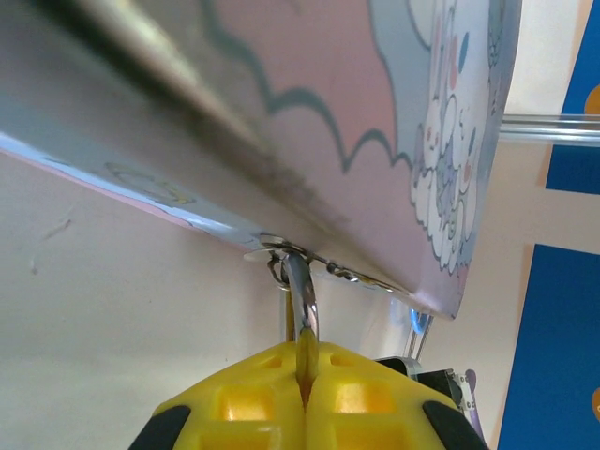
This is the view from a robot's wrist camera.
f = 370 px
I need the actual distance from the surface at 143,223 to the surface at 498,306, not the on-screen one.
666 millimetres
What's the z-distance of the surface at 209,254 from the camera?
125 millimetres
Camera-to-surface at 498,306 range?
628 millimetres
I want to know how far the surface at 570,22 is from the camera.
535 millimetres
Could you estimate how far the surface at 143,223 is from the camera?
101 millimetres
